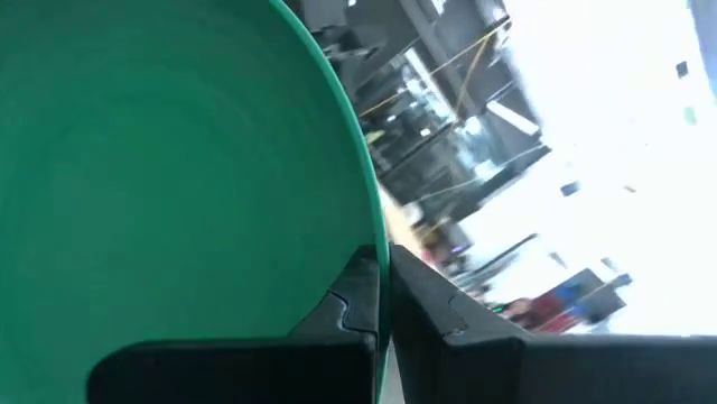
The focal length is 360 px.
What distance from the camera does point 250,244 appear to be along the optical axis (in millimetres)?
144

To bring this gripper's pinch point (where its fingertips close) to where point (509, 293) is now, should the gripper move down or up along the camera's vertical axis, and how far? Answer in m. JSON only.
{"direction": "down", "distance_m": 0.933}

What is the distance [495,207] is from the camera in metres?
3.674

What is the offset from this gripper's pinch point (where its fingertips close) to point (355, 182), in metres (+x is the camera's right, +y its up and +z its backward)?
(-0.011, 0.024, -0.012)

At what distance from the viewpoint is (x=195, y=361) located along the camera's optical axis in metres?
0.035

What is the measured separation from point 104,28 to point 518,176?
3.890 meters

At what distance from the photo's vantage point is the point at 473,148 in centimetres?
366.9

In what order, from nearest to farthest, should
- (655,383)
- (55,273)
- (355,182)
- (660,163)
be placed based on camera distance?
(655,383)
(355,182)
(55,273)
(660,163)

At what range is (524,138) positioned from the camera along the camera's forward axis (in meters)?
3.591

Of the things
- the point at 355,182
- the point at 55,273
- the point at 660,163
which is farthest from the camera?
the point at 660,163

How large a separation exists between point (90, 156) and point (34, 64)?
3.7 centimetres

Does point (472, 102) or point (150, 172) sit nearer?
point (150, 172)

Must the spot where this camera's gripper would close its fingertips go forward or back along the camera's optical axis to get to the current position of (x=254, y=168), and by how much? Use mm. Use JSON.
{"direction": "forward", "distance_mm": 30}

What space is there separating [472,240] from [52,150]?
12.552 ft

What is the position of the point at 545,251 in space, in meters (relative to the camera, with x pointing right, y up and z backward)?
(1.878, -0.526, -3.624)

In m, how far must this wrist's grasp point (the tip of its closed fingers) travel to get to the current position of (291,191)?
0.048

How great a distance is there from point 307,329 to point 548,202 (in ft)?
13.189

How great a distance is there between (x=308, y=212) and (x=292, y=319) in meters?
0.040

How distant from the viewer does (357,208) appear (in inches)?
4.82

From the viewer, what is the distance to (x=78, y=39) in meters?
0.132

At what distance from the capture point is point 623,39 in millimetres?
3301

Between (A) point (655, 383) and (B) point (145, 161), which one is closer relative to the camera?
(A) point (655, 383)

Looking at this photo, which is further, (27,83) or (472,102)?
(472,102)

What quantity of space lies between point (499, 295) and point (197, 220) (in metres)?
3.977

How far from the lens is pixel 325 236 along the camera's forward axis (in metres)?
0.131

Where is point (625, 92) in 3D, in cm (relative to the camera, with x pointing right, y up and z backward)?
(249.6, 98.7, -335.0)

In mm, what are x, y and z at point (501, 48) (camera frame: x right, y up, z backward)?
(1413, 1468, -3548)
